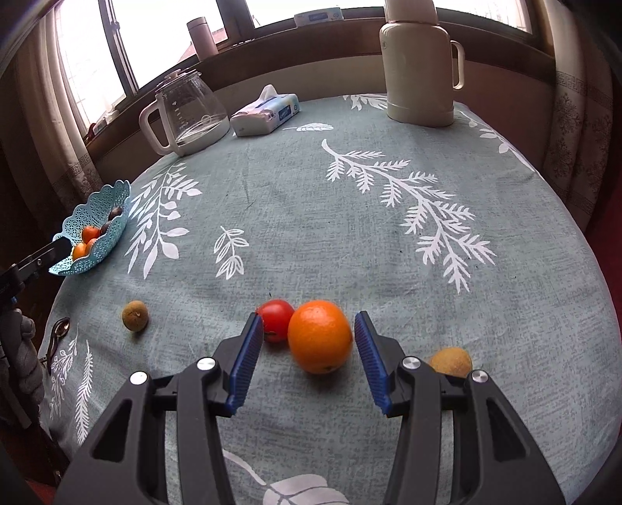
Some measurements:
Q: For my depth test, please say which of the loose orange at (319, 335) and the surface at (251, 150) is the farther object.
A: surface at (251, 150)
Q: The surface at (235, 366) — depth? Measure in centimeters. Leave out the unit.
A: 7.8
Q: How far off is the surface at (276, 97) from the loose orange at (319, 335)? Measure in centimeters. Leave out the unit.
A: 49.1
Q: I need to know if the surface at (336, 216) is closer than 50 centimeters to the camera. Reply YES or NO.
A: YES
